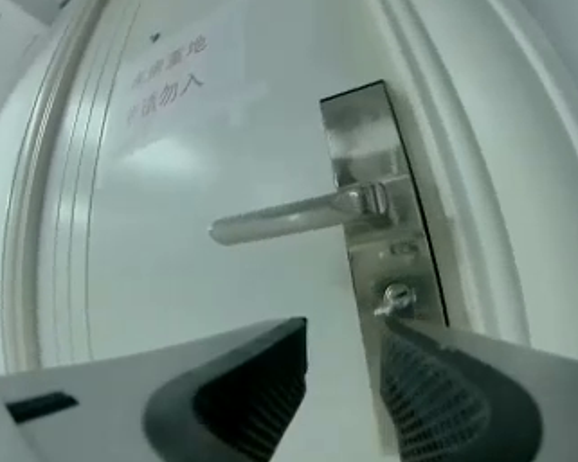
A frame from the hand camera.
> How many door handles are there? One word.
One
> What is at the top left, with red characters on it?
It is a sign with red Chinese writing.
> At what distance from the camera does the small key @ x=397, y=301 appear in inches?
7.7 in
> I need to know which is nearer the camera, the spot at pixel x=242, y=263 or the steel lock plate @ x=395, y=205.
The steel lock plate @ x=395, y=205
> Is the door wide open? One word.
No
